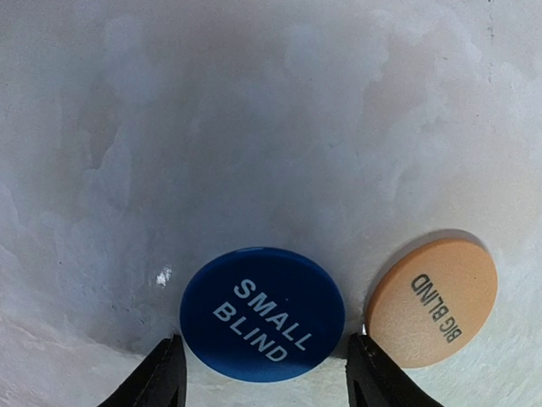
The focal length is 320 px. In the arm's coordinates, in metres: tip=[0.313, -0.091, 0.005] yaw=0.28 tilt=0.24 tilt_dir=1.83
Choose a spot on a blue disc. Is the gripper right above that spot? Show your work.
Blue disc: at (263, 316)
Spot straight below the gripper: (265, 353)
Offset right in the image ≈ 0.000 m
Offset up in the image ≈ 0.017 m
Image right, in the arm's axes = (cos(yaw), sin(yaw)) = (cos(0.28), sin(0.28)) = (0.961, 0.276)
Image up, in the arm's axes = (-sin(yaw), cos(yaw)) = (-0.276, 0.961)
Move = offset right · image right + offset up · image up = 0.000 · (0.961, 0.276) + 0.017 · (-0.276, 0.961) = (-0.005, 0.016) m
Goal = tip + move = (0.313, -0.091) + (-0.005, 0.016) = (0.308, -0.075) m
Distance to move = √((-0.005)² + 0.016²) = 0.017 m
Lined up (within 0.02 m)? 0.017 < 0.02, so yes
